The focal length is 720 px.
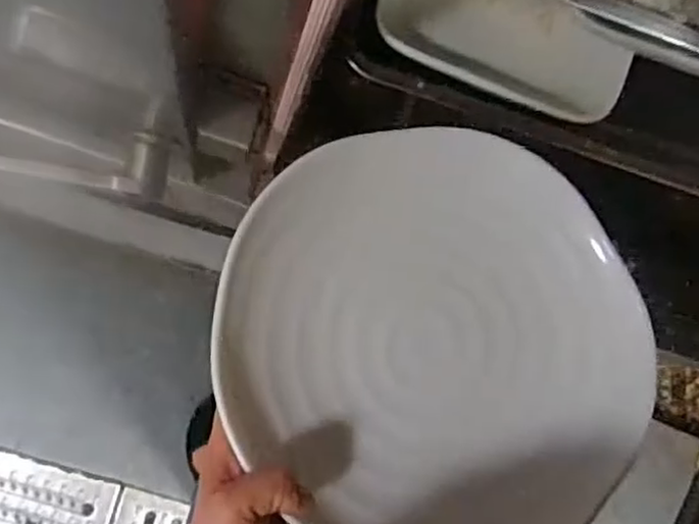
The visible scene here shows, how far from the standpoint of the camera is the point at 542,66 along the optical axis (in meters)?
0.60

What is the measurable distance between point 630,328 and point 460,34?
0.28 m

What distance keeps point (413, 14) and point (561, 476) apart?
1.167 feet

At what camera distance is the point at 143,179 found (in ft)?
2.14

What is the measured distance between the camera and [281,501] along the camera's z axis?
1.162ft

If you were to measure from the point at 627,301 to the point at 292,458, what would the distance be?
0.704 ft

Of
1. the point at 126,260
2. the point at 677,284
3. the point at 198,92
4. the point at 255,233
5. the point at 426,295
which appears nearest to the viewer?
the point at 255,233

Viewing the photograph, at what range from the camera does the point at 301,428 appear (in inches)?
15.63

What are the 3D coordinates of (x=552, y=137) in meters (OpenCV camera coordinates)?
(0.164, -0.101, 0.605)

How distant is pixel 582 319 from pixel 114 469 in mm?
1024

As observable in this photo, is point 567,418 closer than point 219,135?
Yes

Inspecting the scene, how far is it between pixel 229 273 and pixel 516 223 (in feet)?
0.59

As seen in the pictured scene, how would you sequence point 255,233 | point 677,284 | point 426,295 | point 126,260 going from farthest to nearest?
point 126,260 > point 677,284 > point 426,295 > point 255,233

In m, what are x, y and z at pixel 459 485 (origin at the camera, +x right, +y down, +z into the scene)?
(0.062, 0.127, 0.414)

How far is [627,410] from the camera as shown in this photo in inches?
16.68

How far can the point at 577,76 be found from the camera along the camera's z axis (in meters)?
0.59

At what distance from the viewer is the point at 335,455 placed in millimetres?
400

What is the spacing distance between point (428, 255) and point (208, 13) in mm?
290

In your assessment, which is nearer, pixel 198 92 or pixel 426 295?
pixel 426 295

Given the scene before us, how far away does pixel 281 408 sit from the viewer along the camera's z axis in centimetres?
39.4

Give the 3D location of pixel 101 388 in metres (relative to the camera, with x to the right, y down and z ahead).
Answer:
(-0.438, 0.224, 1.245)

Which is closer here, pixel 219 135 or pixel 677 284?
pixel 219 135

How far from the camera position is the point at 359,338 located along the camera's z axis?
42.4cm
